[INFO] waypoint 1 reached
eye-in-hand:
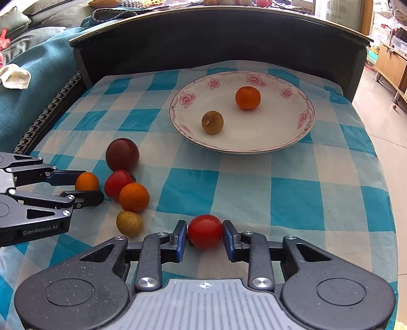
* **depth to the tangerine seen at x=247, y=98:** 24.8 cm
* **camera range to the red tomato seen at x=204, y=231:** 13.0 cm
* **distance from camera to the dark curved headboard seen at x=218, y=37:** 30.1 cm
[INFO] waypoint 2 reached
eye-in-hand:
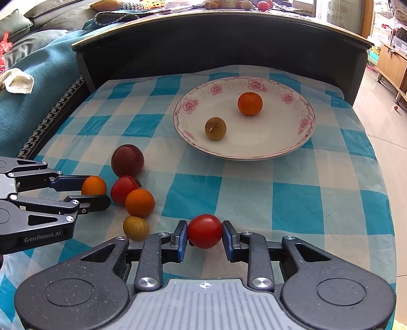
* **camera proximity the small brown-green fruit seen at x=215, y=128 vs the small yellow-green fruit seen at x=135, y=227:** the small yellow-green fruit
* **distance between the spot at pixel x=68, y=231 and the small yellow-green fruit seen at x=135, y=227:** 6.5 cm
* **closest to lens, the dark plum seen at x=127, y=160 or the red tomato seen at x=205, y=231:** the red tomato
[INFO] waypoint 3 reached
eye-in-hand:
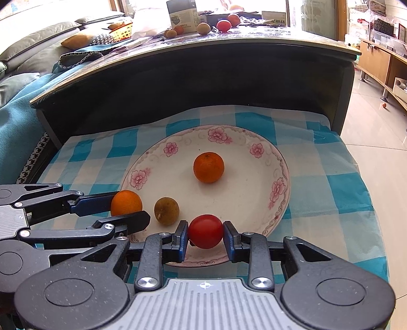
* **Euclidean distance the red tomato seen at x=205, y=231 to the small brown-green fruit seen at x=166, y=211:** 7.2 cm
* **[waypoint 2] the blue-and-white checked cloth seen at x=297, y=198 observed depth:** 18.7 cm
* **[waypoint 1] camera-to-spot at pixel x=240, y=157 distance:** 22.1 cm
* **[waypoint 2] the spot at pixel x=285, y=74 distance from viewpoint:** 31.0 cm
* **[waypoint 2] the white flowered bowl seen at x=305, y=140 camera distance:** 18.9 cm
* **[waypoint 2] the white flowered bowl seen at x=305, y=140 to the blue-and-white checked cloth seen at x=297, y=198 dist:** 6.3 cm
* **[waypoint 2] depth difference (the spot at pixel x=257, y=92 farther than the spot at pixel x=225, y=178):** 7.9 cm
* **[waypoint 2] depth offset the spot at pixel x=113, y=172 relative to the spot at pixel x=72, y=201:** 7.4 cm
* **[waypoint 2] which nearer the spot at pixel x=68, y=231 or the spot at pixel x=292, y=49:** the spot at pixel x=68, y=231
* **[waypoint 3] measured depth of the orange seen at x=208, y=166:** 21.3 cm
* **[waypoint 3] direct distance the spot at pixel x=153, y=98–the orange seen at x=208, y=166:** 17.0 cm
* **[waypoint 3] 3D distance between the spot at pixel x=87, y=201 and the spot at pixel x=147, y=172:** 10.0 cm
